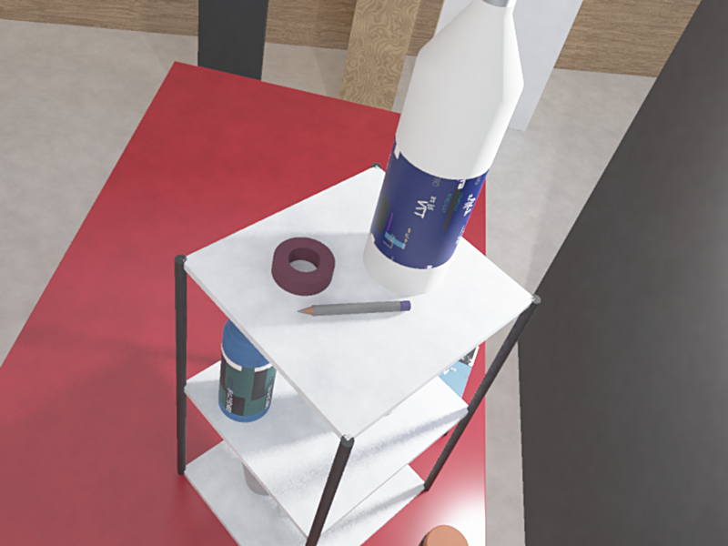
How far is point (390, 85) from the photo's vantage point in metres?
2.62

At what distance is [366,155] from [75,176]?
1188 millimetres

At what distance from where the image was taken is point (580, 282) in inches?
69.78

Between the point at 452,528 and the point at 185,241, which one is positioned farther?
the point at 185,241

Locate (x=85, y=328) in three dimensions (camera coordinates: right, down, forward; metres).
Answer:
(-0.450, 0.089, 1.150)

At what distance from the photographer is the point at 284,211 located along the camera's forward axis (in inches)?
29.82

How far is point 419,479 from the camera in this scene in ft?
3.52

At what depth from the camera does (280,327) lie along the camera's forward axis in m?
0.66

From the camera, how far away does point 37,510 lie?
37.38 inches

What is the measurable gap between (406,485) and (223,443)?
27.9cm

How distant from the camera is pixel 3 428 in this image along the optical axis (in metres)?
1.01

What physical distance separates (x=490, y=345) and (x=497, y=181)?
2.591ft

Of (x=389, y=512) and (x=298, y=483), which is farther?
(x=389, y=512)

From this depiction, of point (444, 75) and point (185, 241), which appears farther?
point (185, 241)

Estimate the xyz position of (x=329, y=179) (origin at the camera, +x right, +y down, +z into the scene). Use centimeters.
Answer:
(-7.2, -19.7, 150.1)

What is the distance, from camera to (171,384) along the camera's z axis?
1112 mm

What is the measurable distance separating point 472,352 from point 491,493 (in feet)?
2.52
